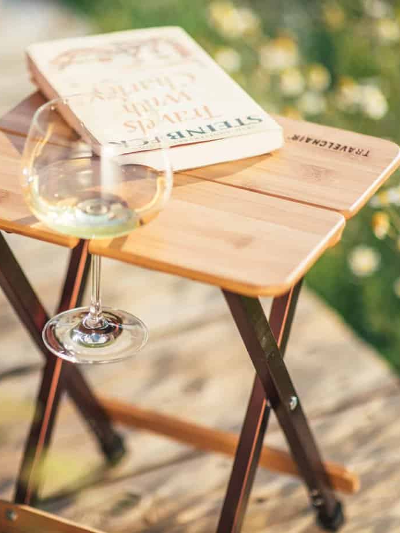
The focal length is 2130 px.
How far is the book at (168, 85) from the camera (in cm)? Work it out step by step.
Edge pixels: (65, 38), (270, 153)
Real size ~ 17.5 cm
Size in the image = sqrt((270 - 65)**2 + (153 - 38)**2) = 235 px
Depth = focal length * real size / size in the image = 2130 * 17.5 / 235 = 158.6 cm
